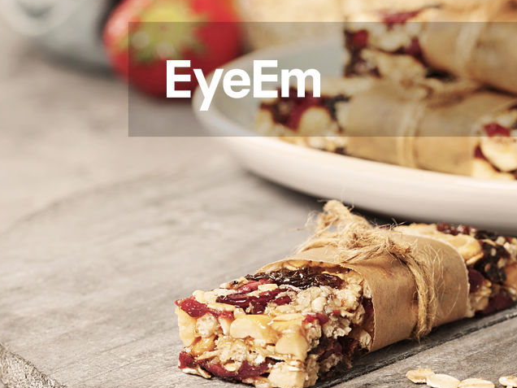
Of the granola bar on wooden board near 345,298 and the red strawberry, the one in front from the camera's view is the granola bar on wooden board.
The real-world distance between the granola bar on wooden board near 345,298 and the brown paper wrapper near 399,284 is approximately 16mm.
